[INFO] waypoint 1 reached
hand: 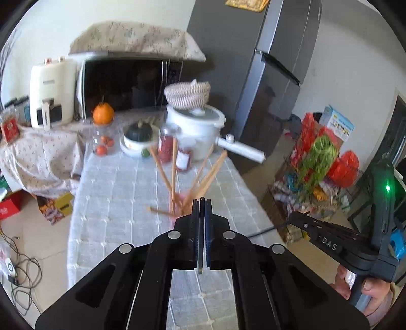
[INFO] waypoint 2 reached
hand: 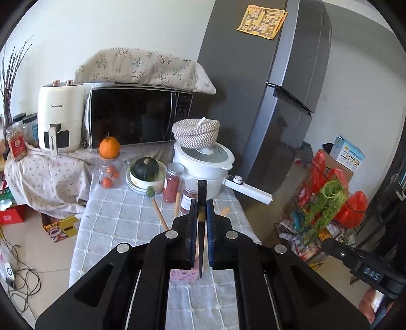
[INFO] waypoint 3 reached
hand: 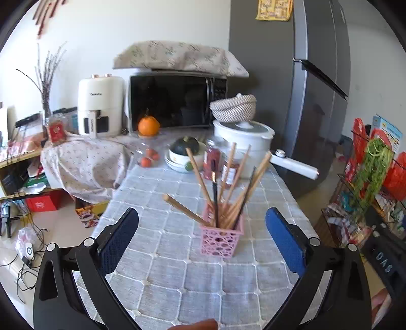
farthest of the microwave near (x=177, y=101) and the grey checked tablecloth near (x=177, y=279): microwave
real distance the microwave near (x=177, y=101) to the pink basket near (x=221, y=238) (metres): 0.568
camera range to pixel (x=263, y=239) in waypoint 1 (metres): 0.402
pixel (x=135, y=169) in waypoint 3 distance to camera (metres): 0.570
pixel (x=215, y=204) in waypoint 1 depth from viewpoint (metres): 0.483
